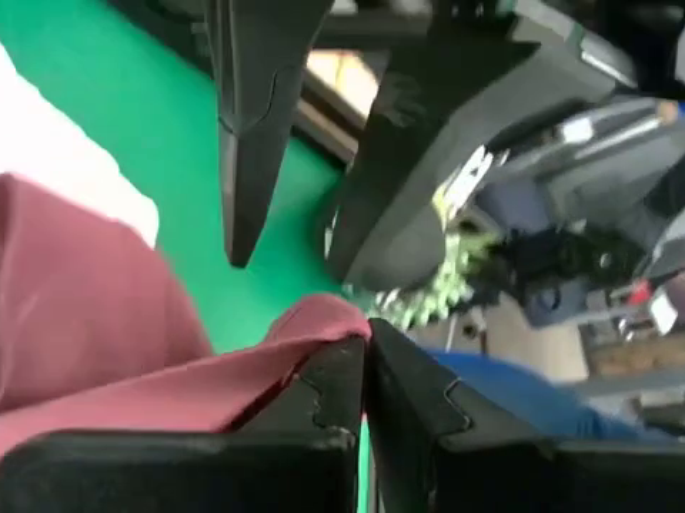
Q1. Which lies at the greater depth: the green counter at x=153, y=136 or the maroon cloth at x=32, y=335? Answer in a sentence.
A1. That's the green counter.

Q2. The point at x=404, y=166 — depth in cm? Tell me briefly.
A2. Estimated at 12.9cm.

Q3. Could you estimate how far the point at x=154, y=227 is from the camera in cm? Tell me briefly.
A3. Estimated at 26.0cm.

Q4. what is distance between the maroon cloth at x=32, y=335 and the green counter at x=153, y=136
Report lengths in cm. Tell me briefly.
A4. Estimated: 19.2cm.

